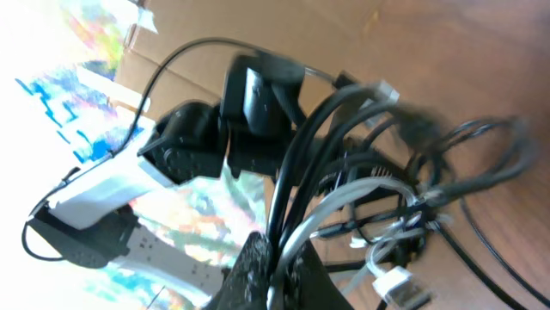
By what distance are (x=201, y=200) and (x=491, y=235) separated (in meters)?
1.038

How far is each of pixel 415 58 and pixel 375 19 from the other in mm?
315

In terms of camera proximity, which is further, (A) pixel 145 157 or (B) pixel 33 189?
(B) pixel 33 189

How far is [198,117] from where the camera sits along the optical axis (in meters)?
0.291

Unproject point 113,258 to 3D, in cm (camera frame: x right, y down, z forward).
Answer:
(-22.7, 14.9, 39.4)

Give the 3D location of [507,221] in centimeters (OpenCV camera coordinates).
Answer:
(25.5, 7.4, 30.0)

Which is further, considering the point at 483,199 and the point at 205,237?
the point at 205,237

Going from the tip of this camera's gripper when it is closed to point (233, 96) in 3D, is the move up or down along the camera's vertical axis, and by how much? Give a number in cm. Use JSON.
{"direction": "up", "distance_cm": 8.7}

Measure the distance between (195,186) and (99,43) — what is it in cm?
59.7

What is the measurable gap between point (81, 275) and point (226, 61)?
1250 millimetres

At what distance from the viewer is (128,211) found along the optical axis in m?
0.445

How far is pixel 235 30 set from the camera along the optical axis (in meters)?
0.835

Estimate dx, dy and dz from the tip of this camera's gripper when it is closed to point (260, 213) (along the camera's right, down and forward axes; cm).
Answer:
(-5.1, 23.0, 113.3)

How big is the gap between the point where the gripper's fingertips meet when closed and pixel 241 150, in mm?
195

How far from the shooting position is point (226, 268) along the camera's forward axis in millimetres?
559

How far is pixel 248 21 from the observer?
0.821 m

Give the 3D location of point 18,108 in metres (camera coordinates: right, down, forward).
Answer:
(-0.873, -0.154, 0.949)

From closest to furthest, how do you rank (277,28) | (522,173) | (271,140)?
(271,140) < (522,173) < (277,28)

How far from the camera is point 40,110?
955 mm

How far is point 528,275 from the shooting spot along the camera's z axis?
266 millimetres

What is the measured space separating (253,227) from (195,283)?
781 mm

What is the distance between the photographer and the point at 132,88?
36.53 inches

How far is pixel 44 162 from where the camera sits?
1.051 meters

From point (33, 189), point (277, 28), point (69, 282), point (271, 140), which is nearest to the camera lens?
point (271, 140)

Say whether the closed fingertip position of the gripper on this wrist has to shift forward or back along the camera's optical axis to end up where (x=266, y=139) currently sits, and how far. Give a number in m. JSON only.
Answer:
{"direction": "forward", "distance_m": 0.182}

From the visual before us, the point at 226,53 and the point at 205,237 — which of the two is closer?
the point at 226,53

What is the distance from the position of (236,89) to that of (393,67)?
0.497 m
